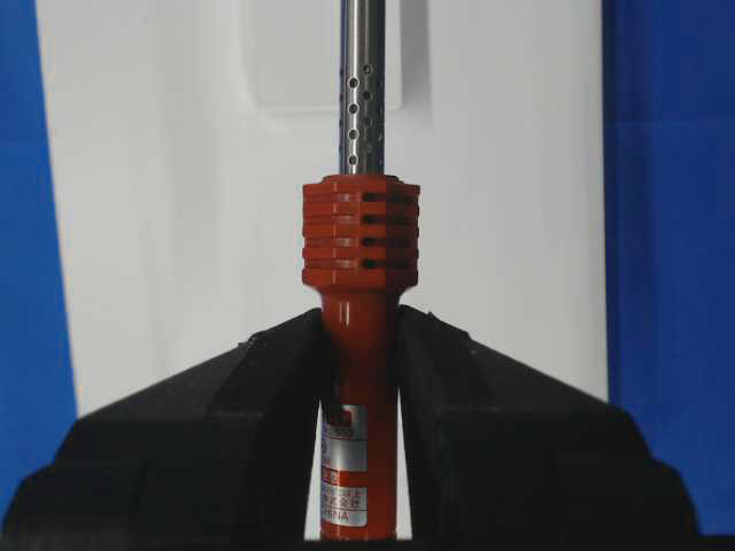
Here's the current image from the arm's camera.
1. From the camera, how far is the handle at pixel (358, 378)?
15.0 cm from the camera.
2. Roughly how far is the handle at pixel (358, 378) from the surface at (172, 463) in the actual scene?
I'd say 7.7 cm.
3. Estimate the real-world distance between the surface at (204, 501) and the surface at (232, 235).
My estimate is 24.7 cm.
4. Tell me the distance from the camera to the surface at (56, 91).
Roughly 30.2 cm from the viewpoint.
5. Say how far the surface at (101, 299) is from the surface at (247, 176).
Close to 8.0 cm.
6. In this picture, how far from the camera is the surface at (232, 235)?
Somewhere near 31.1 cm.
